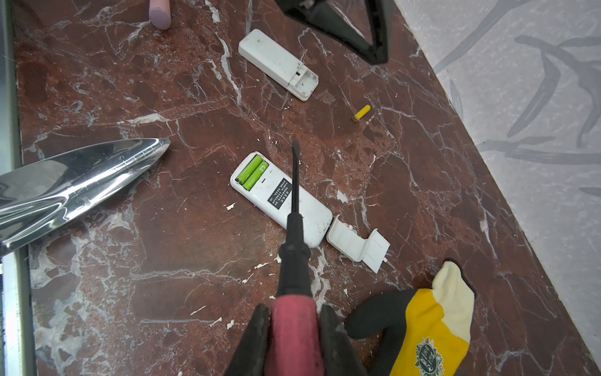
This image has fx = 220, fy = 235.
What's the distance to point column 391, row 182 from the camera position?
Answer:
37.7 cm.
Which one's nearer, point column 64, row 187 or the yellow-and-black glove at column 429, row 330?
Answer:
Point column 64, row 187.
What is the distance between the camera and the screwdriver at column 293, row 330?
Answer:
7.9 cm.
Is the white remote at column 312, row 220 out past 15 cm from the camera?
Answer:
Yes.
